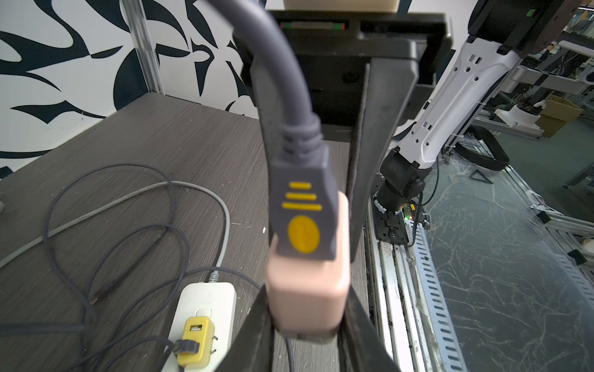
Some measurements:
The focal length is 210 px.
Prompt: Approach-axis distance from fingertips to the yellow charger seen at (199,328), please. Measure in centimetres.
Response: 7.6 centimeters

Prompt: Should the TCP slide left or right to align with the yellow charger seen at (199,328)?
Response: left

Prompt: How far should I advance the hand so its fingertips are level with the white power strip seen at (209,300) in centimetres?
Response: 12.6 centimeters

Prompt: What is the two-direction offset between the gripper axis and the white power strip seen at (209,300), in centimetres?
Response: left 13.2 centimeters; down 18.6 centimeters

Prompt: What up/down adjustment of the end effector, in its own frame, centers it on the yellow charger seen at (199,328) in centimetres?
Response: down 15.9 centimeters

